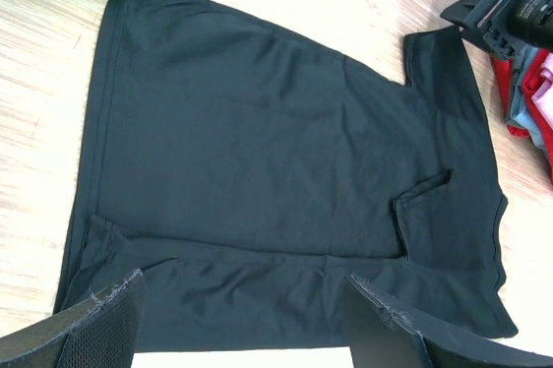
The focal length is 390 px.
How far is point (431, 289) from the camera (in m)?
0.507
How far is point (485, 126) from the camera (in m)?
0.587
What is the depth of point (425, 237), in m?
0.508
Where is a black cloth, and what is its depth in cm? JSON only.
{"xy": [257, 169], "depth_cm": 39.8}
